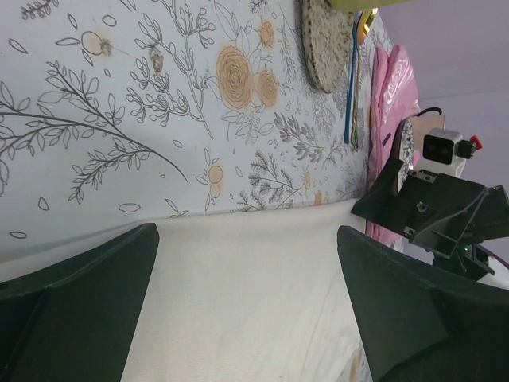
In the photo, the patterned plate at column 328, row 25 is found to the right of the gripper.
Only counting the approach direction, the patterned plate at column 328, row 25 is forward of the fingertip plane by 0.248 m.
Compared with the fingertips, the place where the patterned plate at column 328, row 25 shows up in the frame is higher.
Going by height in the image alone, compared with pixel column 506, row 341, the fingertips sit higher.
